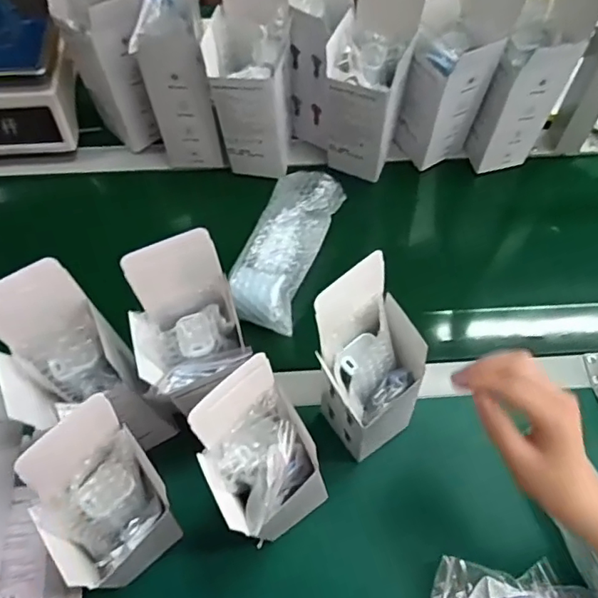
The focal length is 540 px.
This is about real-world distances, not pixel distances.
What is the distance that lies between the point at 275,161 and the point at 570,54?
361mm

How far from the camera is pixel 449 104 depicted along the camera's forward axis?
65.0 centimetres

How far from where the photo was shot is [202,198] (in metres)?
0.801

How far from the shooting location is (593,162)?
0.828 m

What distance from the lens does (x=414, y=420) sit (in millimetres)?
576

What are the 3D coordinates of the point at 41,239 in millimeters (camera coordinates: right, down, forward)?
(-495, -107, 1100)

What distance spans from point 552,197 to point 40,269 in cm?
75.4

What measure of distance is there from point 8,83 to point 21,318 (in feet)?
1.420

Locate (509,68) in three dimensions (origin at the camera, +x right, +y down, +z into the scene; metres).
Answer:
(0.241, -0.257, 0.628)

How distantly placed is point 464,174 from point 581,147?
6.76 inches

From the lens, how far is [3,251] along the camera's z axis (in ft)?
3.520

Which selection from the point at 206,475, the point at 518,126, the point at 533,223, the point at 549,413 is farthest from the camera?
the point at 533,223

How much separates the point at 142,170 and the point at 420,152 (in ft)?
1.247

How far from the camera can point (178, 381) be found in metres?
0.449

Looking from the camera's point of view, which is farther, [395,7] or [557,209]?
[557,209]

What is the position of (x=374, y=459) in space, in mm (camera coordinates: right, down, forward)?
(85, 180, 578)

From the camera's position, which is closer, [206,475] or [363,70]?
[206,475]

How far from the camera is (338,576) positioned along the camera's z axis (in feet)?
1.756

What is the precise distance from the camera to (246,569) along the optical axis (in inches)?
20.90

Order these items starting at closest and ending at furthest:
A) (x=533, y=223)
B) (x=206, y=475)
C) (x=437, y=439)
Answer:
(x=206, y=475), (x=437, y=439), (x=533, y=223)

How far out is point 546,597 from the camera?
18.72 inches

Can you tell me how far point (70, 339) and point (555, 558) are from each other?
0.496 m

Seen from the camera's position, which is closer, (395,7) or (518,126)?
(395,7)
